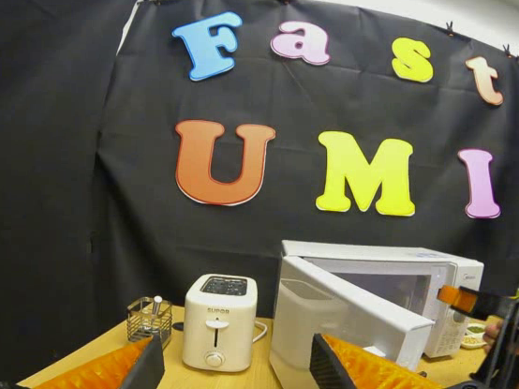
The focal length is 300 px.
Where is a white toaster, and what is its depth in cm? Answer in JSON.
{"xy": [224, 294], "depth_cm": 49.8}
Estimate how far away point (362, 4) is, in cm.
97.6
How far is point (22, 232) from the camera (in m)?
0.628
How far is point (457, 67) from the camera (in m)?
0.922
